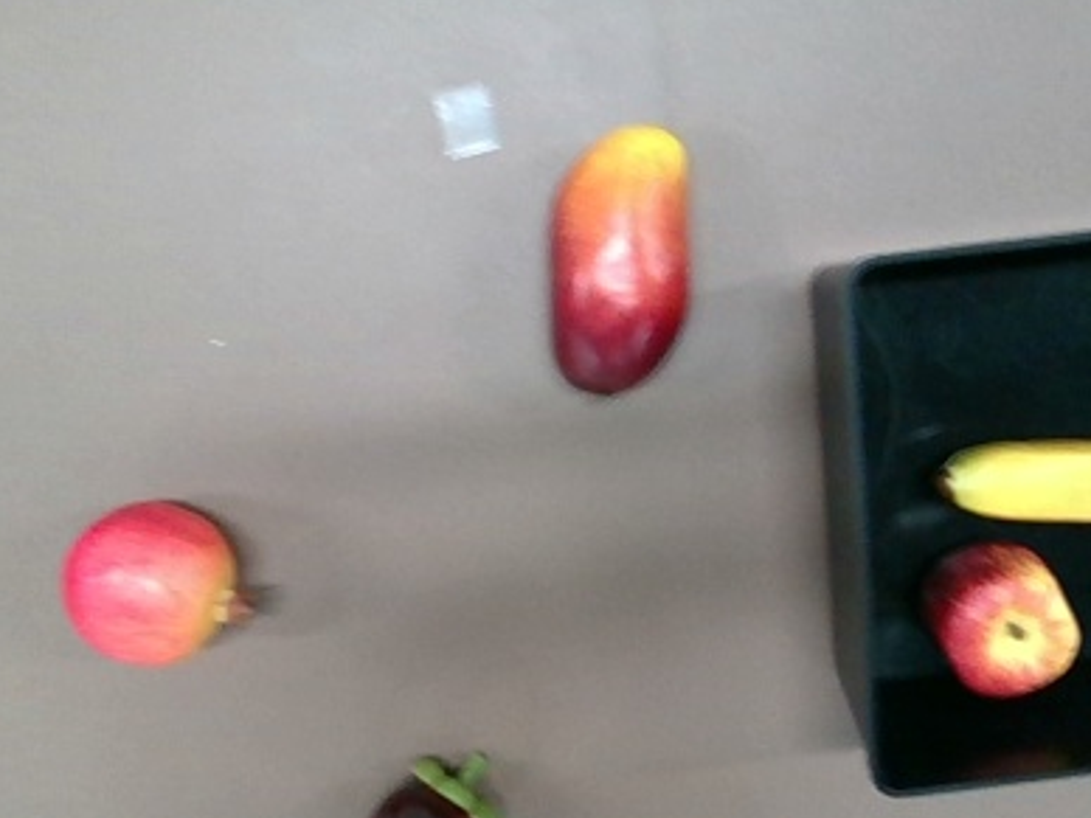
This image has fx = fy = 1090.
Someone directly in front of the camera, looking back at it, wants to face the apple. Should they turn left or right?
left

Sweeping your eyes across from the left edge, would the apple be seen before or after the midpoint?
after

